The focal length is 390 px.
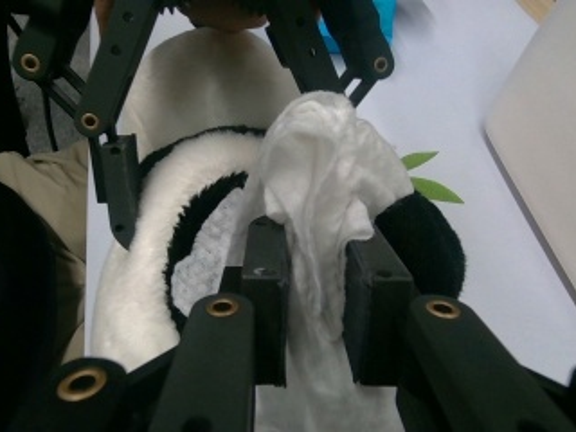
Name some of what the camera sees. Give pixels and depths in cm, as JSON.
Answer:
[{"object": "crumpled white wipe", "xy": [321, 170], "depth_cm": 8.9}]

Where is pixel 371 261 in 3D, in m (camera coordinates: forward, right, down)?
(0.079, 0.017, 0.009)

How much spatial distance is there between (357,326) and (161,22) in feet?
1.40

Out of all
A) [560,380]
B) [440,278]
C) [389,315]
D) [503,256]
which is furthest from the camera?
[503,256]

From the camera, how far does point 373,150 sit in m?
0.09

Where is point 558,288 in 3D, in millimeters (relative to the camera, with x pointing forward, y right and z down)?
(284, 191, 52)

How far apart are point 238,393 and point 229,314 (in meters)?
0.02

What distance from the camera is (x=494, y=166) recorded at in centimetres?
34.2

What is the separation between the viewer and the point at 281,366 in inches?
3.03

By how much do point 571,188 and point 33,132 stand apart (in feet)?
4.38

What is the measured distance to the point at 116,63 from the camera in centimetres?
11.8

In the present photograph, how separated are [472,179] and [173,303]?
0.934 feet

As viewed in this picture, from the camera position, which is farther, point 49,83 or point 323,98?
point 49,83

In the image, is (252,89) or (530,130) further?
(530,130)

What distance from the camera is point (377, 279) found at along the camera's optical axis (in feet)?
0.24

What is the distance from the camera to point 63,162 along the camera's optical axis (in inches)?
15.74

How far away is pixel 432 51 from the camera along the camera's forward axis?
0.42 meters

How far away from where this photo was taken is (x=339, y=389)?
0.09 meters
